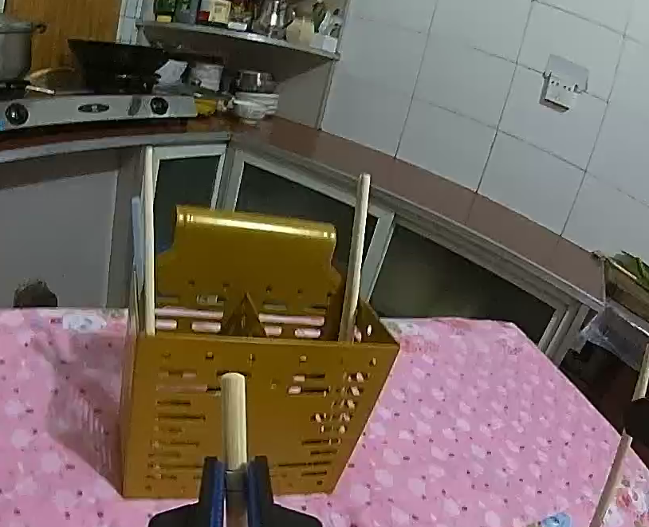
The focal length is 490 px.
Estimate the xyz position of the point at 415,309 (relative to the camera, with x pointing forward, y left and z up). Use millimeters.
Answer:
(1302, -245, -117)

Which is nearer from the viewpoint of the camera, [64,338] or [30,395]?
[30,395]

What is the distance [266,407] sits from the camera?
269 millimetres

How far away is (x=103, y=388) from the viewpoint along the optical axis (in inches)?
13.58

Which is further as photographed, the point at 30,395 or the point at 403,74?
the point at 403,74

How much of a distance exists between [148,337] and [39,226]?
3.333ft

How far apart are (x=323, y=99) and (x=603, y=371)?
1385mm

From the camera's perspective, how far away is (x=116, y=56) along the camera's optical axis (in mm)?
1192

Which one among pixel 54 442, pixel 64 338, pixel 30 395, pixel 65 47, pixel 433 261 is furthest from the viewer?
pixel 65 47

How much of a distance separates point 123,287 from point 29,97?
0.624 meters

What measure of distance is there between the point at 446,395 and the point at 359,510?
0.208 meters

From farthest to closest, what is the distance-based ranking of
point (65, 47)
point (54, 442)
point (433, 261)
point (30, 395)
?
point (65, 47), point (433, 261), point (30, 395), point (54, 442)

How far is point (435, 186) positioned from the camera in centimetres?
150.3

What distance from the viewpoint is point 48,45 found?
4.217 ft

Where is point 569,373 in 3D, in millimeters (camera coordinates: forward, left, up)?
(1461, -824, -320)

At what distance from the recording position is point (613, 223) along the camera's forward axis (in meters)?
1.433

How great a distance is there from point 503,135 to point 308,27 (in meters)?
0.776

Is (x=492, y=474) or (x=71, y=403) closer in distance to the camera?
(x=71, y=403)

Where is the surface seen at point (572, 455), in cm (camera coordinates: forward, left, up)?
(46.6, -28.3, -19.3)

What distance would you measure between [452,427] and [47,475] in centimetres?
35.7

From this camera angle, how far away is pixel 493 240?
1122mm

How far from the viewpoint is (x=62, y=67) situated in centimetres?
135.3

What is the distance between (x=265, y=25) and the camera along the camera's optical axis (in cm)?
162.0
